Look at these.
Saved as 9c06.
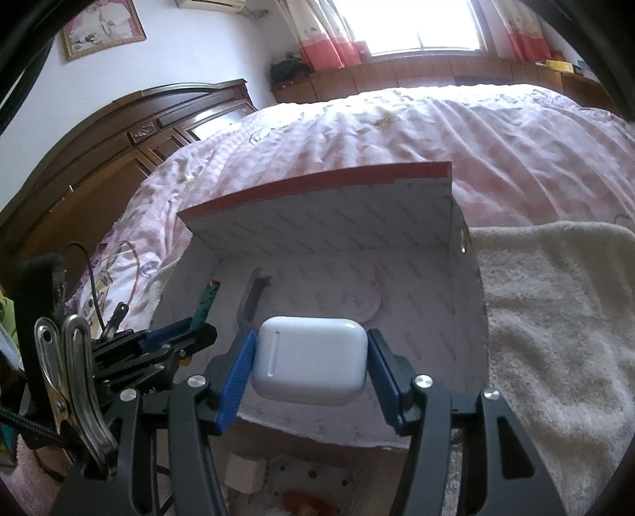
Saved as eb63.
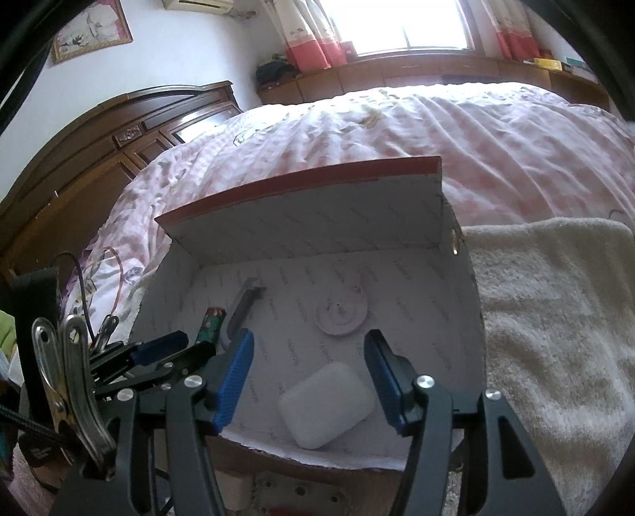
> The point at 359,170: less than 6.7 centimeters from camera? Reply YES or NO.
NO
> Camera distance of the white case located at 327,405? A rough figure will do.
Somewhere near 13 centimeters.
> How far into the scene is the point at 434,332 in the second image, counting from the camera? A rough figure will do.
It's 15 centimeters away.
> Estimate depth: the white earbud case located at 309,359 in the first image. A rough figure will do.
Its depth is about 10 centimeters.
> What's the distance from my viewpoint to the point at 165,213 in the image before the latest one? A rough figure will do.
Roughly 53 centimeters.
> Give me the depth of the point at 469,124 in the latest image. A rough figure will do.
Looks like 25 centimeters.
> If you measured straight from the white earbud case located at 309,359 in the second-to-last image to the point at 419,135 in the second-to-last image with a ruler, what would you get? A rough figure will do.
It's about 36 centimeters.
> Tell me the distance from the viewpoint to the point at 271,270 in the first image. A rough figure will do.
Its depth is about 26 centimeters.
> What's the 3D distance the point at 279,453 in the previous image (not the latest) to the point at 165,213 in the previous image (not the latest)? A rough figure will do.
Approximately 59 centimeters.
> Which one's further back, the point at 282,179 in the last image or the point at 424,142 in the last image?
The point at 424,142 in the last image lies farther out.
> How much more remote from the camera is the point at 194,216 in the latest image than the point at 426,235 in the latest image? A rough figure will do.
It's 4 centimeters farther away.
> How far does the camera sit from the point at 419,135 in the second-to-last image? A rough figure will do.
About 30 centimeters.
